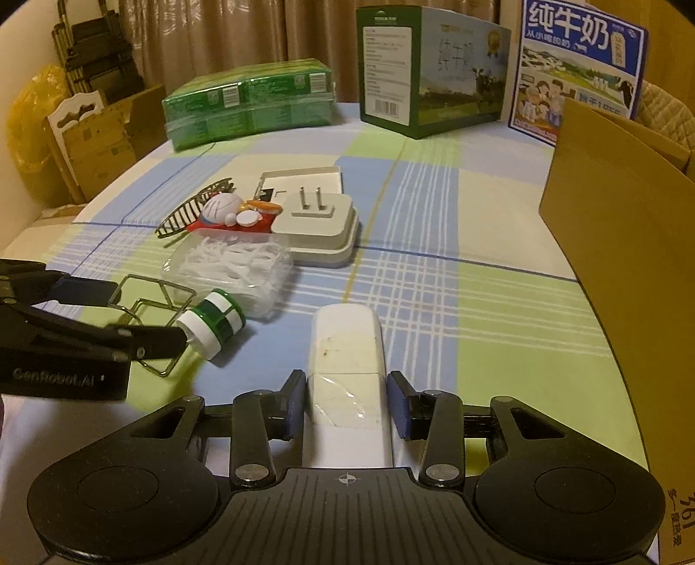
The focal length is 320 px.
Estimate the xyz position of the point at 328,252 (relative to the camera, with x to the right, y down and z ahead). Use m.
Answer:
(-0.013, -0.035, 0.232)

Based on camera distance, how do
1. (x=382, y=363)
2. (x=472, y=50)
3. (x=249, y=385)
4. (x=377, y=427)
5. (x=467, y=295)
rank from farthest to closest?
(x=472, y=50)
(x=467, y=295)
(x=249, y=385)
(x=382, y=363)
(x=377, y=427)

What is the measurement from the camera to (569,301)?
20.8 centimetres

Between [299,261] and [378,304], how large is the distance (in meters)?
0.070

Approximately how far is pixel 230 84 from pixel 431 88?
11.57 inches

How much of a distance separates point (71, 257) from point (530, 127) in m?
0.722

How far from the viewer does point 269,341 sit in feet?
0.641

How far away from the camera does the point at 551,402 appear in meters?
0.155

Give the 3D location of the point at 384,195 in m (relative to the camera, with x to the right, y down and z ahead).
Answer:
(0.037, -0.103, 0.308)

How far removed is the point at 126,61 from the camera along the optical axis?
1.144 m

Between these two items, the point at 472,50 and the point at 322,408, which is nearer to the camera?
the point at 322,408

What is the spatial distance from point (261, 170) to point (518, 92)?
18.38 inches

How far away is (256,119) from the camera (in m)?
0.434

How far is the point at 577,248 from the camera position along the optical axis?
0.725ft

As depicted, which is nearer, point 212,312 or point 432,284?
point 212,312

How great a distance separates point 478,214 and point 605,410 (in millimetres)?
208

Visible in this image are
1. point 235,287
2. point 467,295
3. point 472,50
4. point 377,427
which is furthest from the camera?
point 472,50

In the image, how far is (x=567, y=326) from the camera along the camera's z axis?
19.3 centimetres

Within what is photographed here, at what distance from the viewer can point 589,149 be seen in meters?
0.180

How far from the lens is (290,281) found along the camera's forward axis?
0.758 feet

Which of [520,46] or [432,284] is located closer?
[432,284]

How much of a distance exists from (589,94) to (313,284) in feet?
1.727

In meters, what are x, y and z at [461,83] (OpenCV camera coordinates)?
(0.177, -0.336, 0.398)
